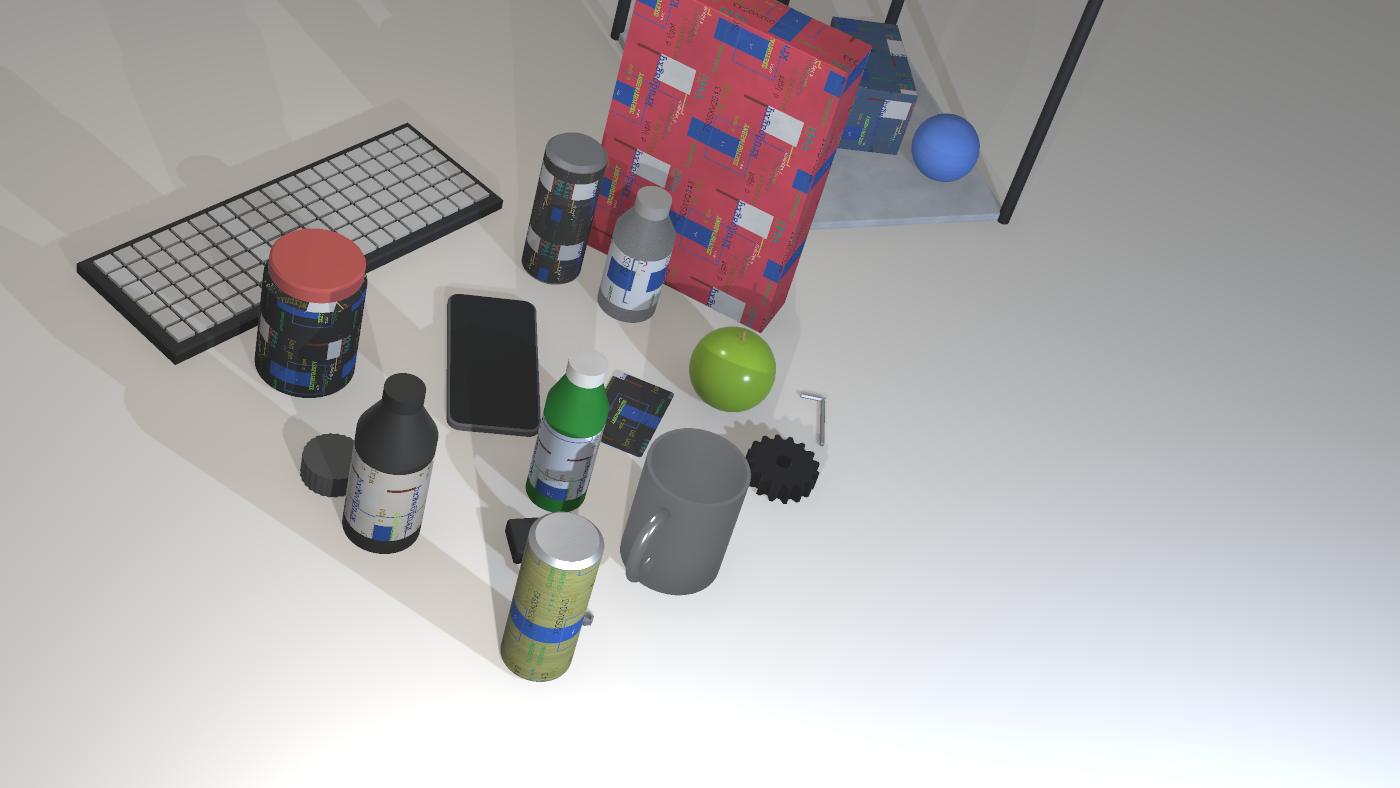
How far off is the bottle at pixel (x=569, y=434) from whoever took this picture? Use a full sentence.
The z-distance from the camera to the bottle at pixel (x=569, y=434) is 1.54 meters.
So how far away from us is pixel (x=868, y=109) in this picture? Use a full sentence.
In camera coordinates, pixel (x=868, y=109) has a depth of 1.98 meters.
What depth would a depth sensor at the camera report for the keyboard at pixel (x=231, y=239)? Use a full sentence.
The keyboard at pixel (x=231, y=239) is at a depth of 1.71 meters.
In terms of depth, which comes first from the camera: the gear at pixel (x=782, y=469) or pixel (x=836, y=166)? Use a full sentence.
Measured from the camera, the closer of the gear at pixel (x=782, y=469) and pixel (x=836, y=166) is the gear at pixel (x=782, y=469).
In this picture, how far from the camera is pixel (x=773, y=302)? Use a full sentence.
Pixel (x=773, y=302) is at a depth of 1.79 meters.
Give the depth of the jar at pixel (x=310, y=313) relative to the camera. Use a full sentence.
In camera coordinates, the jar at pixel (x=310, y=313) has a depth of 1.55 meters.
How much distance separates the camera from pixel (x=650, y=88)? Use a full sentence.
The picture puts pixel (x=650, y=88) at a depth of 1.70 meters.
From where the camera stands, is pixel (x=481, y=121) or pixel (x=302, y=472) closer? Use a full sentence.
Of the two, pixel (x=481, y=121) and pixel (x=302, y=472), the one nearest the camera is pixel (x=302, y=472).
